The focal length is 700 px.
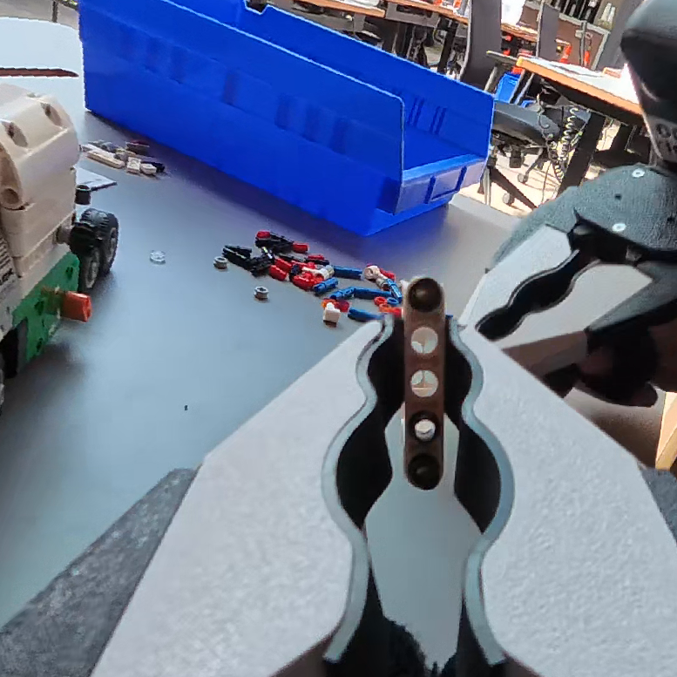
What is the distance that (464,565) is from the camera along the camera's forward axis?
9.90 inches

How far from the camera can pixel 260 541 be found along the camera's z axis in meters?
0.085

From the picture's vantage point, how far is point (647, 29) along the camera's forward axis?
268mm

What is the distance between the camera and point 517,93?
3595mm

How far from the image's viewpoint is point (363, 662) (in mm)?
70

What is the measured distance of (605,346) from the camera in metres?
0.293

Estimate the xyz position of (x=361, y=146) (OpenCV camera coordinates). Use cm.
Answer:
(2.2, -13.0, 50.4)

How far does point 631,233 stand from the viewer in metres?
0.305

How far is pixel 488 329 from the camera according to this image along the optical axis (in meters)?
0.302

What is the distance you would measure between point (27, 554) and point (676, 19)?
288mm

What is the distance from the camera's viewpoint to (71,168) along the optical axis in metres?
0.286

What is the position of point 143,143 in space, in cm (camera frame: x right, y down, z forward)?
(-14.4, -14.8, 59.1)

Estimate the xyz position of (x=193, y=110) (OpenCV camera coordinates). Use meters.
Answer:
(-0.101, -0.167, 0.567)
